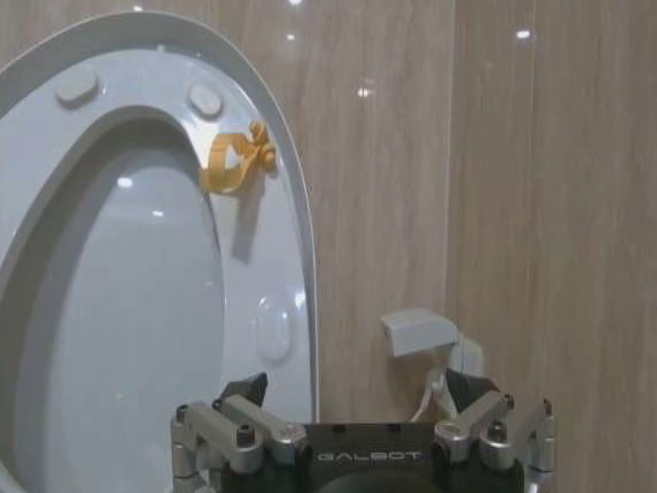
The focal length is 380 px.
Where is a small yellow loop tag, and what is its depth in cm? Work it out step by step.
Pixel: (218, 179)
Opposite edges: (199, 173), (272, 143)
Size in pixels = √((272 − 199)² + (173 − 143)²) = 79 px
True size ≈ 7.5 cm
Distance from the camera = focal length × true size / size in pixels = 380 × 7.5 / 79 = 36.1 cm
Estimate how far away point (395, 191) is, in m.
0.706
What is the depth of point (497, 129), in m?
0.664
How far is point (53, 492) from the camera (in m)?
0.335
